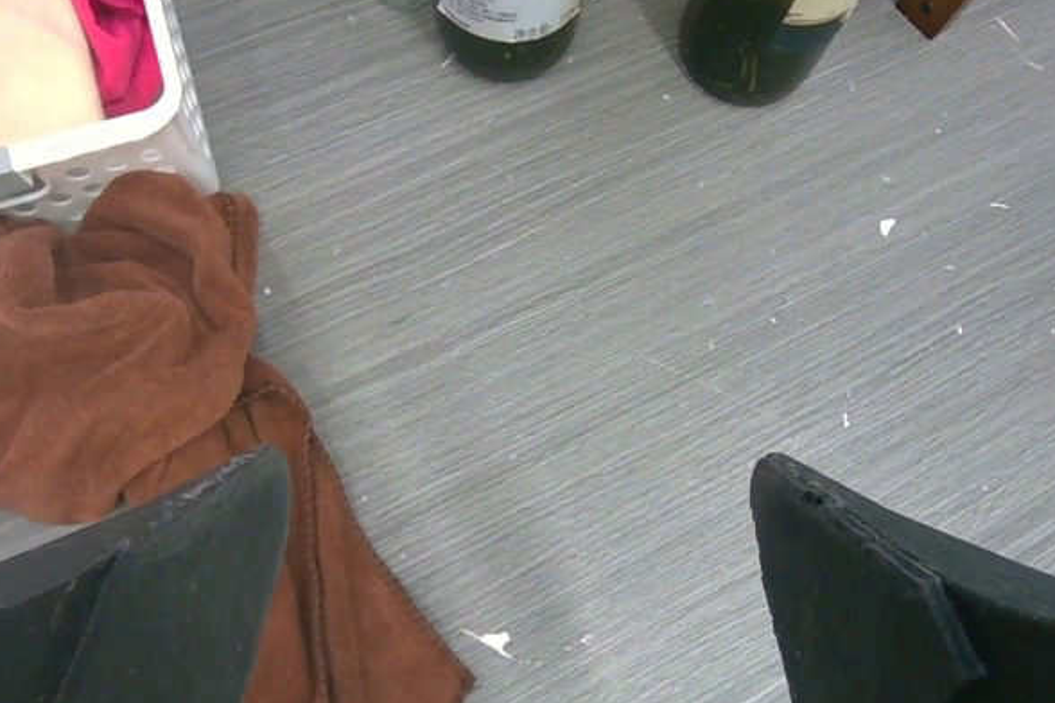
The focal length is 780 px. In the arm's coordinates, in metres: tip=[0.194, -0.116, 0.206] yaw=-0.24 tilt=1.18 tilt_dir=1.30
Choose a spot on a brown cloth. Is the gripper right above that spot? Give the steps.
Brown cloth: at (42, 386)
Going straight down, the gripper lands at: (492, 545)
Offset right in the image ≈ -0.170 m
Offset up in the image ≈ 0.052 m
Image right, in the arm's axes = (cos(yaw), sin(yaw)) = (cos(-0.24), sin(-0.24)) = (0.971, -0.238)
Image up, in the arm's axes = (-sin(yaw), cos(yaw)) = (0.238, 0.971)
Move = offset right × image right + offset up × image up = -0.170 × (0.971, -0.238) + 0.052 × (0.238, 0.971) = (-0.153, 0.091) m
New position = tip + move = (0.194, -0.116) + (-0.153, 0.091) = (0.041, -0.025) m
Length of the move = √((-0.153)² + 0.091²) = 0.178 m
Lined up (within 0.02 m)? 0.178 ≥ 0.02, so no
